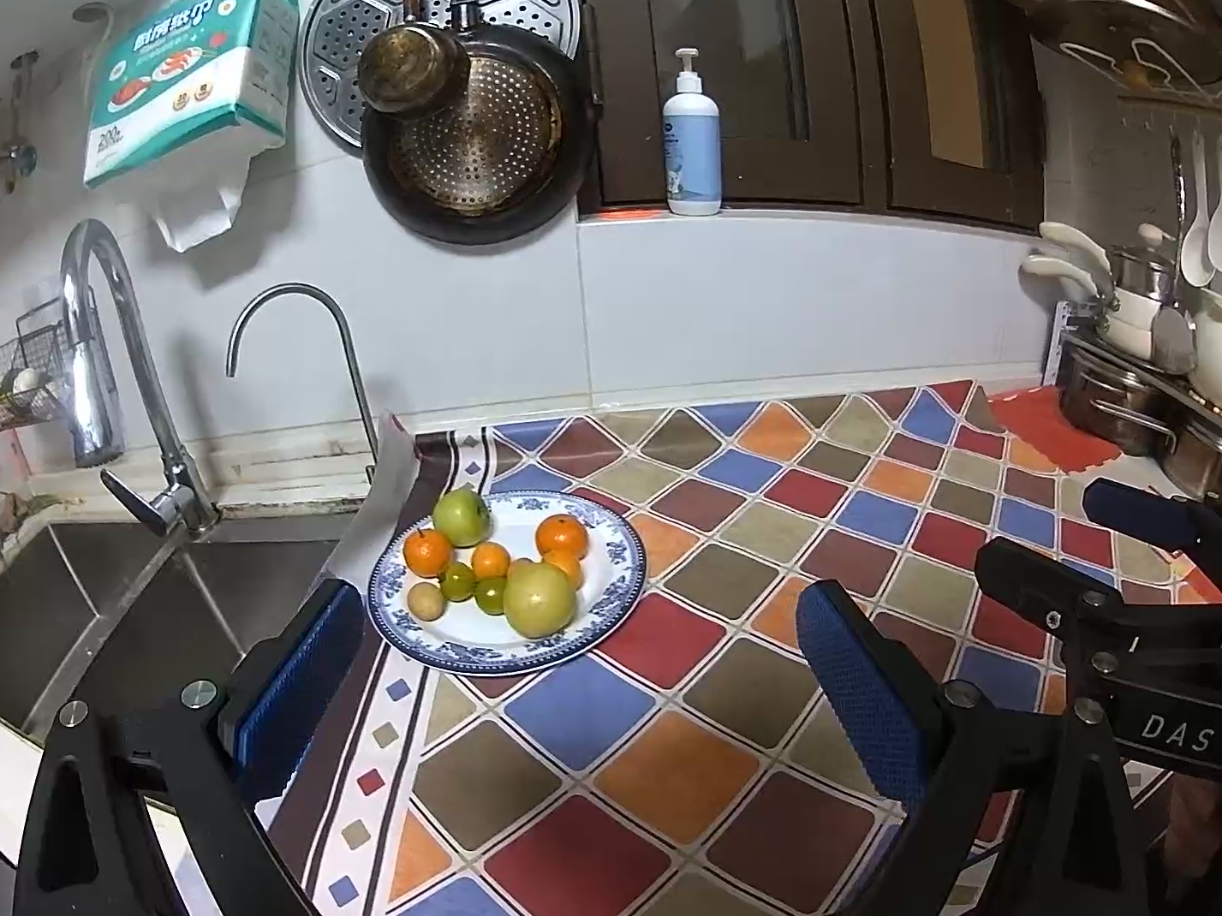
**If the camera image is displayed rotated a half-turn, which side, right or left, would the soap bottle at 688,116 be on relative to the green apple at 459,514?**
left

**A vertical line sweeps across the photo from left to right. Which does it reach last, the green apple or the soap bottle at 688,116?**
the soap bottle

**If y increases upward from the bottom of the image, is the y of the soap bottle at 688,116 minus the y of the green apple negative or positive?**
positive

